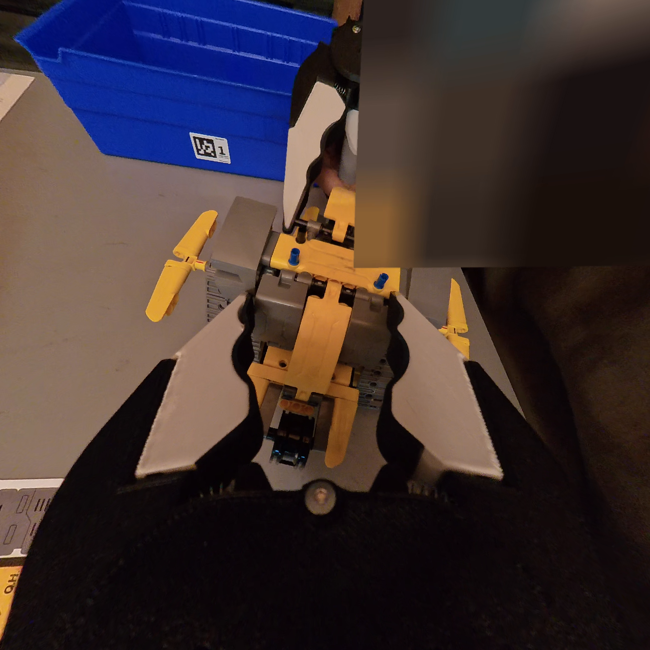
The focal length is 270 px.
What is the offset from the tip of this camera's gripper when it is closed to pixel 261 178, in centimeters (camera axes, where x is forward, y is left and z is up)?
(20.2, 8.3, 17.6)

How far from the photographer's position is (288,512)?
0.164ft

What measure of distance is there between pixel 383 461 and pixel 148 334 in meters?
0.228

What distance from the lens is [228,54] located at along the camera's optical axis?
0.384 m

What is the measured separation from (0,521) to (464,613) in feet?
0.896

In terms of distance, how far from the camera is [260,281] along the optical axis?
5.49 inches

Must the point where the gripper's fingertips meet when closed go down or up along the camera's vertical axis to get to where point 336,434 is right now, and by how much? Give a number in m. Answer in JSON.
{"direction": "down", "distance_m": 0.081}

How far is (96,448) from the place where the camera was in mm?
64

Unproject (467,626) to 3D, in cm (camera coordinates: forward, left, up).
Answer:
(3.8, -2.0, -4.2)

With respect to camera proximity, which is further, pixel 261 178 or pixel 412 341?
pixel 261 178

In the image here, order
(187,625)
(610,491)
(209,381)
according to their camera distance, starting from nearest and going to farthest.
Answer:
1. (187,625)
2. (209,381)
3. (610,491)

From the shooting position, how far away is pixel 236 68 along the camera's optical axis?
1.299ft

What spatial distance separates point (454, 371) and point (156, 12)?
0.556m

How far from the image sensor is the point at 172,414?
0.239 feet

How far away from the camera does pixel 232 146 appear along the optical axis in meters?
0.316

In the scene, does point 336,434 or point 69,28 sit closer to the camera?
point 336,434

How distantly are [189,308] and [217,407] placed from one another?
0.693ft

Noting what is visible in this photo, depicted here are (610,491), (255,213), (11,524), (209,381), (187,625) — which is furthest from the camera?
(610,491)

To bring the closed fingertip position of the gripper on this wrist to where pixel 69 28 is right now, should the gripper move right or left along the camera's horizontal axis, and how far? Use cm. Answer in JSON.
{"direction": "left", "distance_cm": 25.8}

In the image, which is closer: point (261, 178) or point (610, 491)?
point (610, 491)

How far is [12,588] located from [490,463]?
0.889 feet

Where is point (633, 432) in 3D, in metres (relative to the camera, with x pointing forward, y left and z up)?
(0.186, -0.210, -0.074)

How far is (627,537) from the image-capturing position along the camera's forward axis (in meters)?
0.191

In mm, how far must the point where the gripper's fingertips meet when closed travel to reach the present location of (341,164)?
154

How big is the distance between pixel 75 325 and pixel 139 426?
0.235 metres

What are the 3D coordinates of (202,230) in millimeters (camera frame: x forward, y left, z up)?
(181, 81, 63)

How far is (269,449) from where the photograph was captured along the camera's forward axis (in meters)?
0.213
